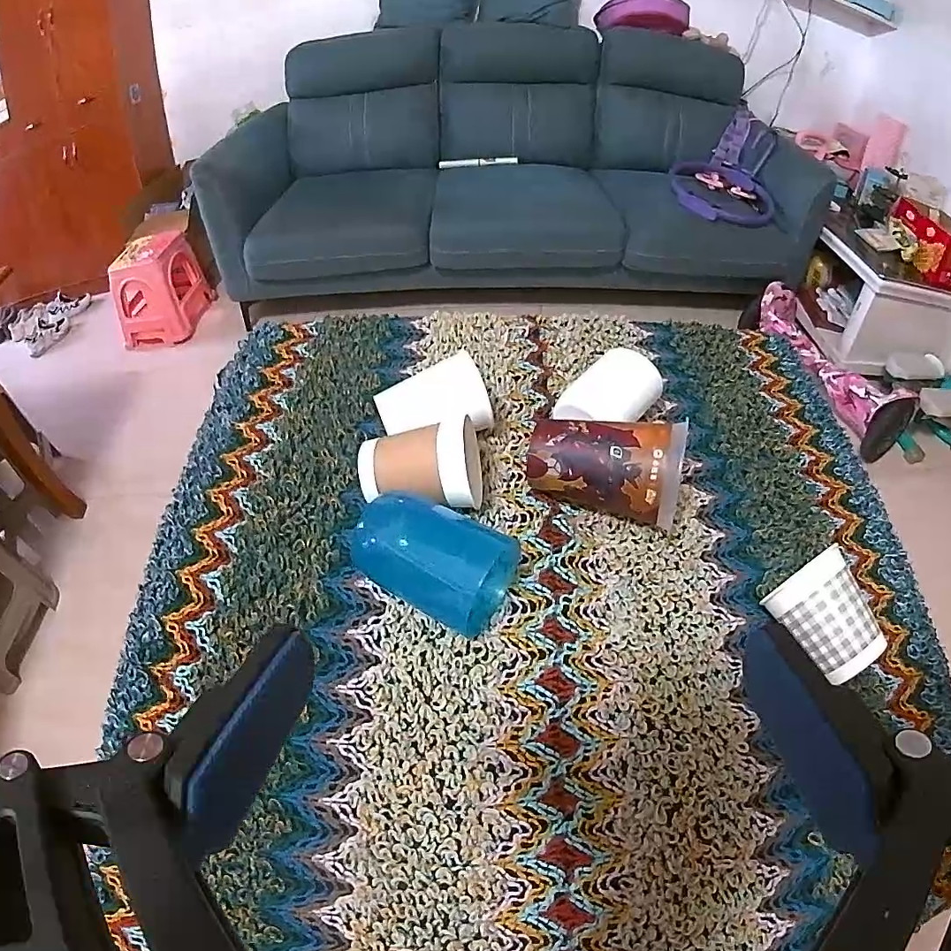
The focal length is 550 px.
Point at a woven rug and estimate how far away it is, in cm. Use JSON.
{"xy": [548, 822], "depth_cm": 27.6}
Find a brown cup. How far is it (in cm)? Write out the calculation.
Location: (612, 467)
Opposite edges: (527, 456), (680, 476)
Size in the image = √((680 − 527)² + (476 − 456)²) = 154 px
Physical size ≈ 11.2 cm
Distance = focal length × physical size / size in the image = 550 × 11.2 / 154 = 40.0 cm
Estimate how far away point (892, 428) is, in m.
1.327
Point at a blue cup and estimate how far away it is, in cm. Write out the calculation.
Location: (430, 555)
Opposite edges: (408, 603), (454, 512)
Size in the image = √((454 − 408)² + (603 − 512)²) = 102 px
Physical size ≈ 6.5 cm
Distance = focal length × physical size / size in the image = 550 × 6.5 / 102 = 35.0 cm
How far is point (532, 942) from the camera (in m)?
0.226
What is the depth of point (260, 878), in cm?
23.2
